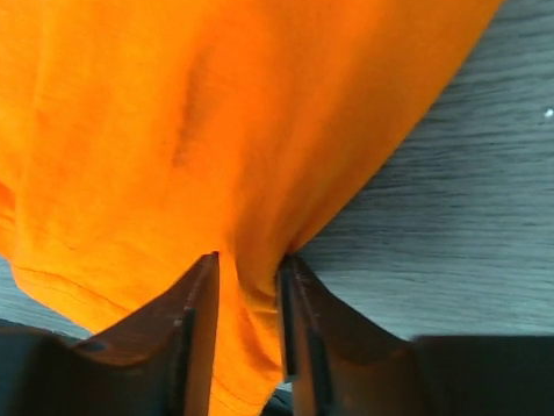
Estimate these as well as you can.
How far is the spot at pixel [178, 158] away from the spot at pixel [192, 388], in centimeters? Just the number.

7.3

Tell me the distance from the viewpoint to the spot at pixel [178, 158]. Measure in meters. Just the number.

0.138

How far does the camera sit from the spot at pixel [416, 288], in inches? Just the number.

5.2

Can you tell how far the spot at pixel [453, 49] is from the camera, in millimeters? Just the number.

97

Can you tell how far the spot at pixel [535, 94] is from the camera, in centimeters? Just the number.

9.6

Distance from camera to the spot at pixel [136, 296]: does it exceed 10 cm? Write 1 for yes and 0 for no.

1

